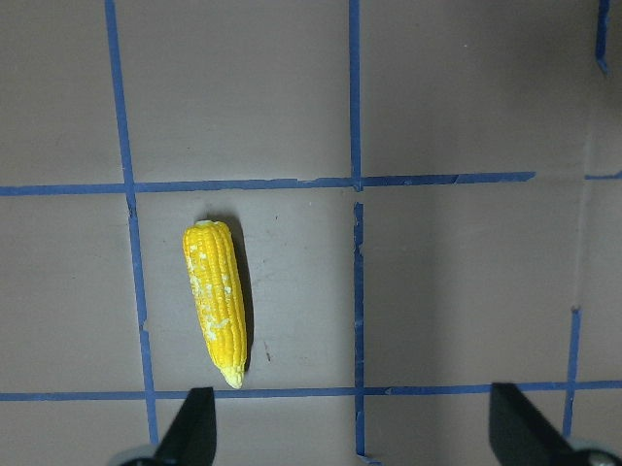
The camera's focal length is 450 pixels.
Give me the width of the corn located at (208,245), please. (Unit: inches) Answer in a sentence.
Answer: The breadth of the corn located at (208,245) is about 1.8 inches.
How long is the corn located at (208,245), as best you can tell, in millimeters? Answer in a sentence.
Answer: In the real world, the longest dimension of the corn located at (208,245) is about 185 millimeters.
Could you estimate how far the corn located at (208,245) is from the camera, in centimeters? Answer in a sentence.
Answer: Looking through the camera, the corn located at (208,245) is about 43.6 centimeters away.
